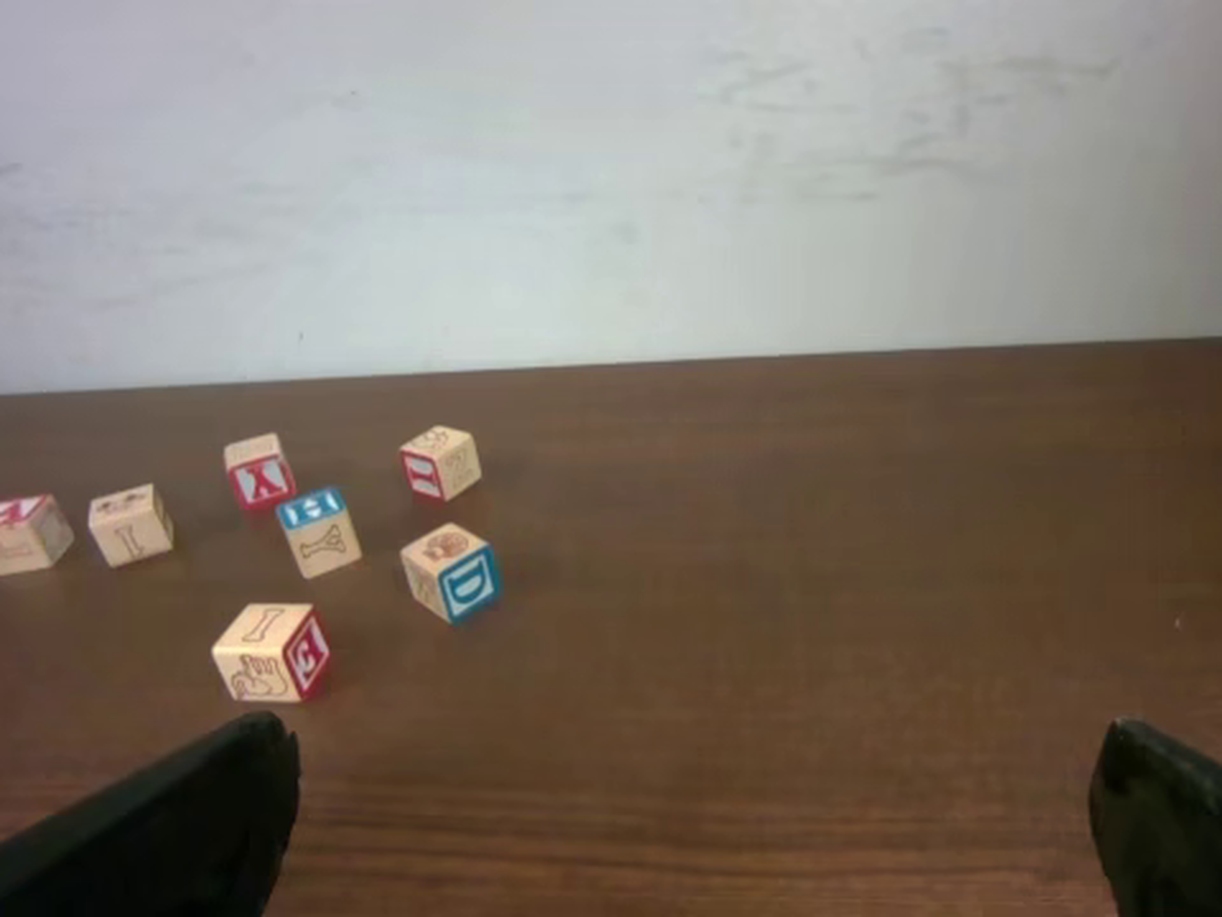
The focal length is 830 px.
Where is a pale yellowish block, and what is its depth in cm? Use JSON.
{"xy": [128, 523], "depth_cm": 44.0}
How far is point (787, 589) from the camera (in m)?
0.392
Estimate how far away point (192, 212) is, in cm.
60.4
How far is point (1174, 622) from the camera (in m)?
0.354
